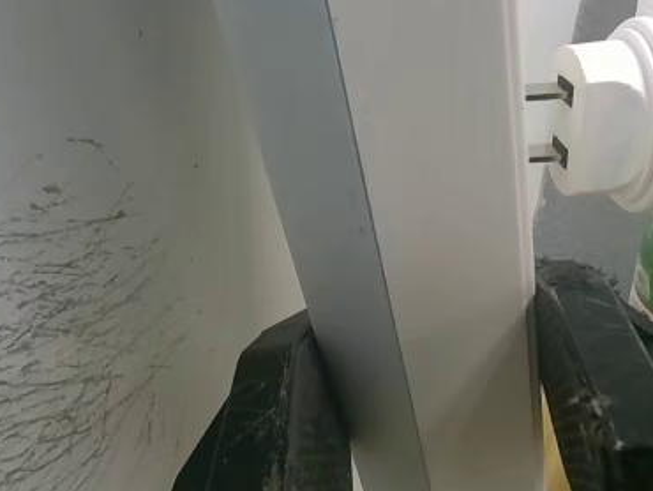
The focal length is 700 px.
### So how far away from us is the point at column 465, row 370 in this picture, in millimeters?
About 83 mm.

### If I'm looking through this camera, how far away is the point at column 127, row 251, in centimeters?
About 11.1 cm.

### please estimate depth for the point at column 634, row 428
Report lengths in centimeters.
About 6.0 cm.

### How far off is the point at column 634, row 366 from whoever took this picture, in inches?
About 2.6 in.

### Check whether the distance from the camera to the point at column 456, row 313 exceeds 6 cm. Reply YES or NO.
YES.

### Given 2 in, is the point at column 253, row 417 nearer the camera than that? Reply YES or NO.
NO.

